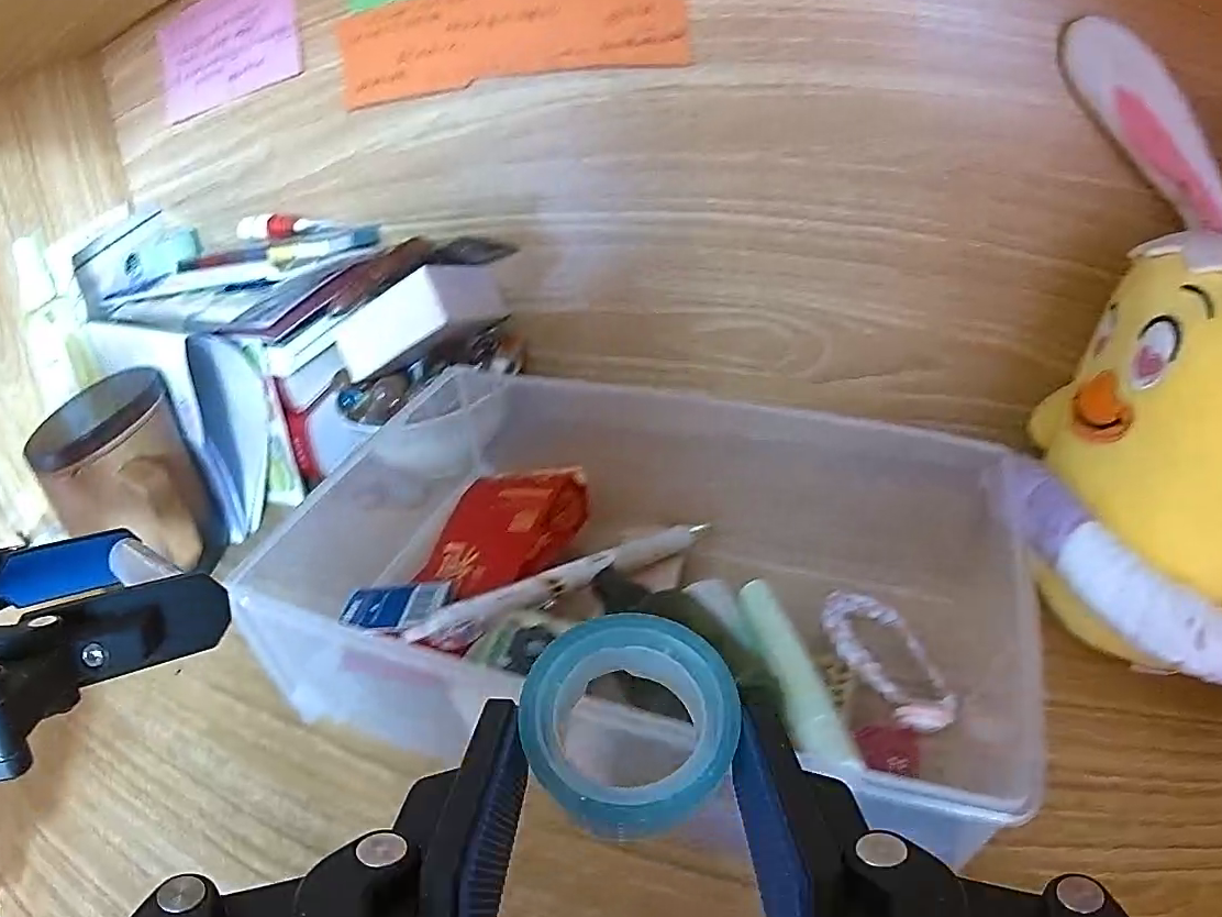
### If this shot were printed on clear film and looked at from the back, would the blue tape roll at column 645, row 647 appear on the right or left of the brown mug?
Left.

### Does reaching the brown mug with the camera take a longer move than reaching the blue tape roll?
Yes.

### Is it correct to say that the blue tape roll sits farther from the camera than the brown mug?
No.

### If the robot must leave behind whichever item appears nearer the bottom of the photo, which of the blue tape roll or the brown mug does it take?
The brown mug.

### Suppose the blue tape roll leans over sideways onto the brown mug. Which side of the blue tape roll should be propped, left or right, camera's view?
Left.

